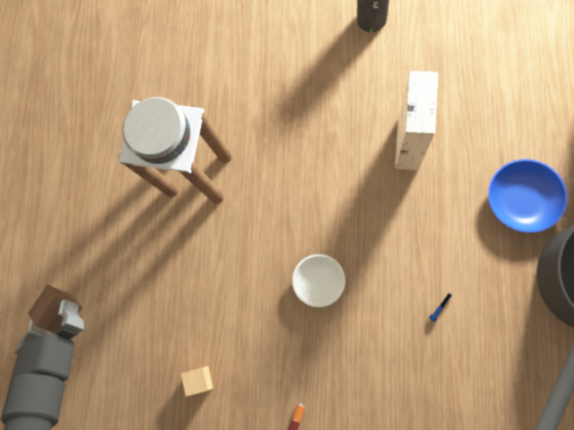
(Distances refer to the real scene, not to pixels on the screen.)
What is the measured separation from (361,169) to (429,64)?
21.6cm

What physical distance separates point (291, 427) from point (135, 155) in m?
0.459

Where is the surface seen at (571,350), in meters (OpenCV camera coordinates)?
(0.375, 0.179, 0.705)

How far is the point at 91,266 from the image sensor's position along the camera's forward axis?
0.904m

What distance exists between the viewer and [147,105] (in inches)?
27.70

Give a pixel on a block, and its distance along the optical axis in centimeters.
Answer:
(50, 308), 77.2 centimeters

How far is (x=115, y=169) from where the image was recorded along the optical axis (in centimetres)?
93.5

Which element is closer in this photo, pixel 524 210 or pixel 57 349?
pixel 57 349

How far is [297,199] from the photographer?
2.910 feet

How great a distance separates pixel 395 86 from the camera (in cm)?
90.7

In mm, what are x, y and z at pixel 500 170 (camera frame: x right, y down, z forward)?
(333, -69, 833)

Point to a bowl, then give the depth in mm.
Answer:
(318, 280), 852 mm

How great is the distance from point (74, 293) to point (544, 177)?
2.575 ft

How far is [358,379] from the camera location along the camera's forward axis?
81.8 centimetres

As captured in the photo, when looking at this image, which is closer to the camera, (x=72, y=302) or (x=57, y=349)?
(x=57, y=349)

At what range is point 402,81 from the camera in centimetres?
90.8

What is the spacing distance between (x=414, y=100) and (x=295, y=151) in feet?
0.813

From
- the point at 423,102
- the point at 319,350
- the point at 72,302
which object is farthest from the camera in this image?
the point at 319,350

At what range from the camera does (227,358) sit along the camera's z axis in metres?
0.847
